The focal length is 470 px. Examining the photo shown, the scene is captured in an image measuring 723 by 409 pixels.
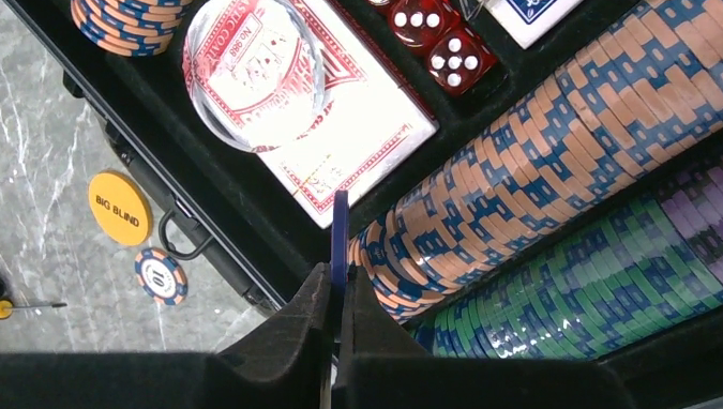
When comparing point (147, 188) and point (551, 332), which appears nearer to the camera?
point (551, 332)

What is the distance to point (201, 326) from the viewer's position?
29.5 cm

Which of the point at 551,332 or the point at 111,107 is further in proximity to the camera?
the point at 111,107

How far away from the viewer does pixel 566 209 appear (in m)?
0.14

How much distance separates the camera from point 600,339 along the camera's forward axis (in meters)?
0.14

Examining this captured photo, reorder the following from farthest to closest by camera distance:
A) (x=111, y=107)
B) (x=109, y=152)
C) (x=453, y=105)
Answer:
(x=109, y=152) > (x=111, y=107) > (x=453, y=105)

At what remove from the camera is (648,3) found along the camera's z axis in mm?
117

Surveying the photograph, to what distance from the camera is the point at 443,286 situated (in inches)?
6.34

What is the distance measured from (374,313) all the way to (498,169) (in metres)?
0.06

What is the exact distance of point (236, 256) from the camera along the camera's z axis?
0.19 meters

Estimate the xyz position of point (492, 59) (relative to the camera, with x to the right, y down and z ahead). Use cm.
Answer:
(4.2, -4.6, 14.9)

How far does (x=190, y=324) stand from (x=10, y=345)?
252mm

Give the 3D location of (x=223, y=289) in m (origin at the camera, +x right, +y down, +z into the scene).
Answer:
(-0.082, 0.050, 0.274)

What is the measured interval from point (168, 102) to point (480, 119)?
0.12m

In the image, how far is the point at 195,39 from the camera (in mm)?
179

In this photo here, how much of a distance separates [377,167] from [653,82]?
8.9cm

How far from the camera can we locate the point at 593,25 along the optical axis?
131 millimetres

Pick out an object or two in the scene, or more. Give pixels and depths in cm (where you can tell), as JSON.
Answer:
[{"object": "red deck", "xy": [347, 121], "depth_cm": 17.0}, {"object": "clear round button", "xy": [256, 73]}]
